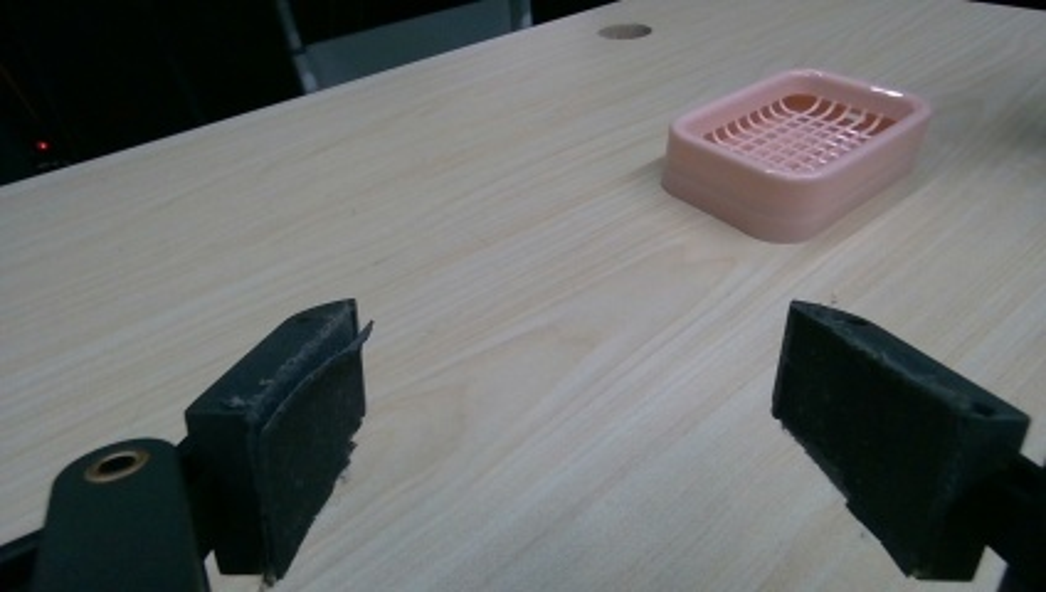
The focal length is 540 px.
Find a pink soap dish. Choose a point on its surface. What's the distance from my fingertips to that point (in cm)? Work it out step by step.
Where the fingertips would meet: at (568, 331), depth ≈ 11.4 cm
Pink soap dish: at (800, 144), depth ≈ 28.5 cm
Ahead = object depth - fingertip depth = 28.5 - 11.4 = 17.1 cm
Right of the fingertips ≈ 13.9 cm
Down from the fingertips ≈ -8.9 cm
Total distance = sqrt(ahead^2 + right^2 + down^2) = sqrt(17.1^2 + 13.9^2 + (-8.9)^2) = 23.8 cm
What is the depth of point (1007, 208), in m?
0.255
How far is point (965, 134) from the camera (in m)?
0.308
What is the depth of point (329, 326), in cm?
8.2
